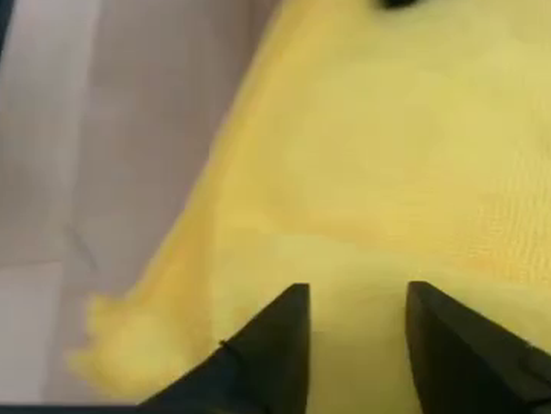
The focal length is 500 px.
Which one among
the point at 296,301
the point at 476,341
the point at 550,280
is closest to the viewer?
the point at 476,341

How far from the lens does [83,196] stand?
0.611 ft

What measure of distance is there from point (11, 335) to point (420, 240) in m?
0.138

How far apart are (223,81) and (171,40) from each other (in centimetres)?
3.3

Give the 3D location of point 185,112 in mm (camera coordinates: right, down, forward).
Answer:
(-33, -35, 190)

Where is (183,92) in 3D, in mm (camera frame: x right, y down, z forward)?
(-35, -44, 194)

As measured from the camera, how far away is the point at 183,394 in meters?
0.061

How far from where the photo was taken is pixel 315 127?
6.58 inches

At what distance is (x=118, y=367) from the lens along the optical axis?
5.84 inches

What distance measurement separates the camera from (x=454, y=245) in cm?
13.8

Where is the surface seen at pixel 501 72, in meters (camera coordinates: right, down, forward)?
(0.074, -0.044, 0.158)

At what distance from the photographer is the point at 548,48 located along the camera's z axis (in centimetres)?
15.8

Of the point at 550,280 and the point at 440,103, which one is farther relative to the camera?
the point at 440,103

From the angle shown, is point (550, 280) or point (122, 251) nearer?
point (550, 280)

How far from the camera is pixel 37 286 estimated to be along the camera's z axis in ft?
0.577

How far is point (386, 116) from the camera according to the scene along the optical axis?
16.2cm

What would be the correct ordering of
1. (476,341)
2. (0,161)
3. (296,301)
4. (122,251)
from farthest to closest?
(0,161)
(122,251)
(296,301)
(476,341)

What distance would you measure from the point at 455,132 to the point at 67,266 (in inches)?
5.42

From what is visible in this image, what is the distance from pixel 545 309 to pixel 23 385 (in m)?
0.158

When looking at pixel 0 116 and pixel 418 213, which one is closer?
pixel 418 213

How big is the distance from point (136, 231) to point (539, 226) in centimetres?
12.9

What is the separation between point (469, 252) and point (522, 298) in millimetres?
19

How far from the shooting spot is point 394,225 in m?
0.145
